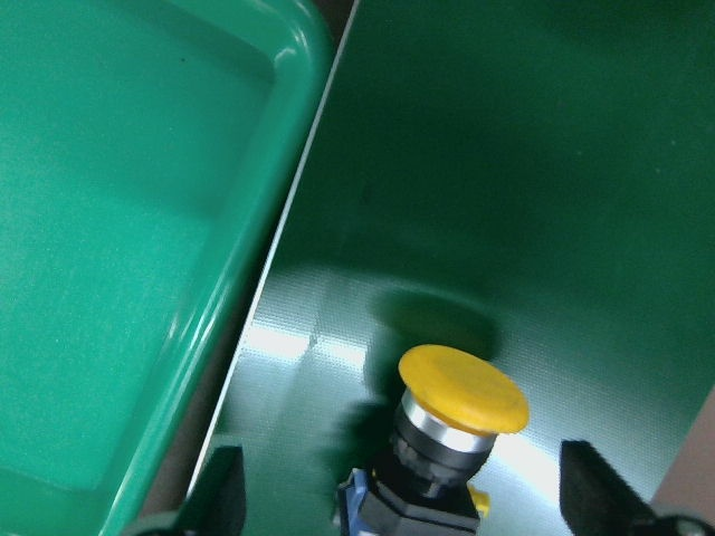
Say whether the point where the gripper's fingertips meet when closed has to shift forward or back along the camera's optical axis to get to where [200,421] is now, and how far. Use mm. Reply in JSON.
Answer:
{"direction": "forward", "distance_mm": 74}

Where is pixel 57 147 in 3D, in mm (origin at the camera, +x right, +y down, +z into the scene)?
(-116, -46, 199)

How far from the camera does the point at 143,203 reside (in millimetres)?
207

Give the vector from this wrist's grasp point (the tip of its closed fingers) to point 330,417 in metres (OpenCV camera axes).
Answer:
(-0.021, -0.011, 0.002)

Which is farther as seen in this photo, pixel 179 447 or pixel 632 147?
pixel 179 447

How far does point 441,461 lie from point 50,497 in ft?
0.615

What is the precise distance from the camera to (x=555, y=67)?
142 mm

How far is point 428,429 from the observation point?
0.140 metres

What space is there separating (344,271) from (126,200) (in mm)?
107

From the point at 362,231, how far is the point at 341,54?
1.88 inches

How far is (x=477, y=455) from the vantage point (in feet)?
0.463

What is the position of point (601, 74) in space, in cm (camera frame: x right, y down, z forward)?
(6.7, -5.4, 14.4)

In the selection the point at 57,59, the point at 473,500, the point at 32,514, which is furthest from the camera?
the point at 32,514

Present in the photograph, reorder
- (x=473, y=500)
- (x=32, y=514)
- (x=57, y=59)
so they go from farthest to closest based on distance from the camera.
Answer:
(x=32, y=514), (x=57, y=59), (x=473, y=500)

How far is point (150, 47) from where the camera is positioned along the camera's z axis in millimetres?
194

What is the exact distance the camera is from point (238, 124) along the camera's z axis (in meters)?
0.203

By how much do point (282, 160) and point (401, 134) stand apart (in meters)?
0.057

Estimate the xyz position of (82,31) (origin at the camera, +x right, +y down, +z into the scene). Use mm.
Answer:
(-102, -87, 190)

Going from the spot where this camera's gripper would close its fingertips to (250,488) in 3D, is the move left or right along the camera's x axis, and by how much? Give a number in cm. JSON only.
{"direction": "left", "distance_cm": 4.7}

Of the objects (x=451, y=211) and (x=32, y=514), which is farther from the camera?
(x=32, y=514)

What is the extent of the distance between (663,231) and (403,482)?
0.107 meters

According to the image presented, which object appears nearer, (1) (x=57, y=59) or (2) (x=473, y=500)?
(2) (x=473, y=500)

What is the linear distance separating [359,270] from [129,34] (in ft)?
0.422

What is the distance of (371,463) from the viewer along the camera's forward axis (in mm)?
156

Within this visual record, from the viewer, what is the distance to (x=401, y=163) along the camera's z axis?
145mm

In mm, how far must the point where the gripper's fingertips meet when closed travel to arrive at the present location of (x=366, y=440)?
11

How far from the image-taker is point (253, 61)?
7.76 inches
